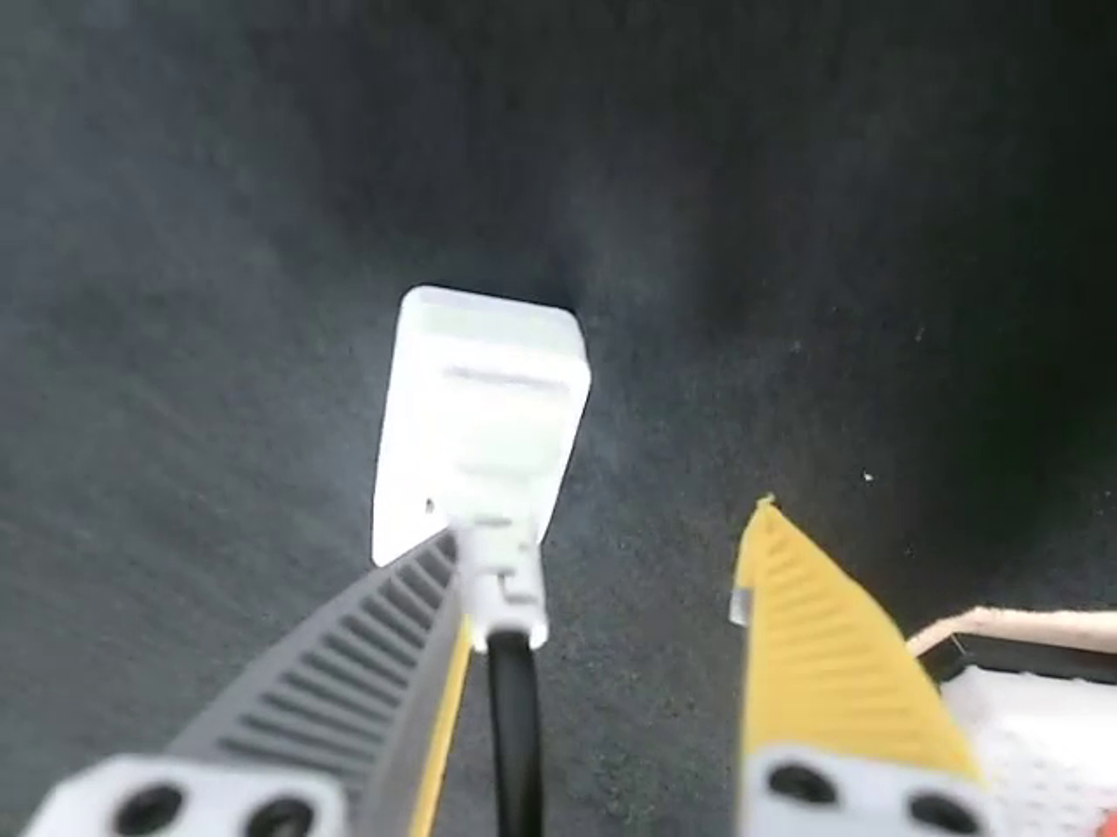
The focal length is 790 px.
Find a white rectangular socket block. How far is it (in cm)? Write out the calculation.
Location: (491, 374)
Endpoints: (385, 423), (569, 450)
Size in the image = sqrt((569 - 385)**2 + (450 - 423)**2) = 186 px
True size ~ 3.0 cm
Distance from the camera = focal length * true size / size in the image = 790 * 3.0 / 186 = 12.7 cm
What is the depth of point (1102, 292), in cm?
14.4
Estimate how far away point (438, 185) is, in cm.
12.5
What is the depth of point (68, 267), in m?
0.13
